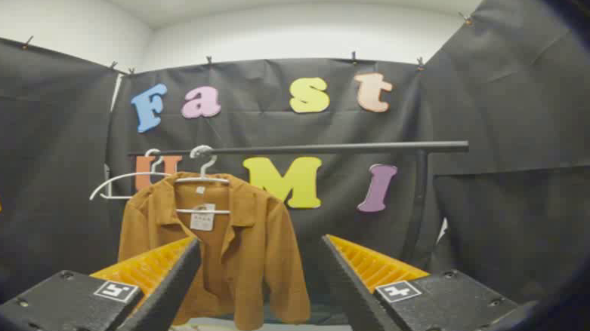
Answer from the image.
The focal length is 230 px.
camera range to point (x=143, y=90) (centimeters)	103.6
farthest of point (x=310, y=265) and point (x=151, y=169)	point (x=310, y=265)
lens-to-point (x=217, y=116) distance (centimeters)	104.6
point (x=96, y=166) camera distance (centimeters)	83.7
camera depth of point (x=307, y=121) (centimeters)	103.4
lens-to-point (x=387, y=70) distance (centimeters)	93.1
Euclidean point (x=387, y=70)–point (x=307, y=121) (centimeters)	50.5
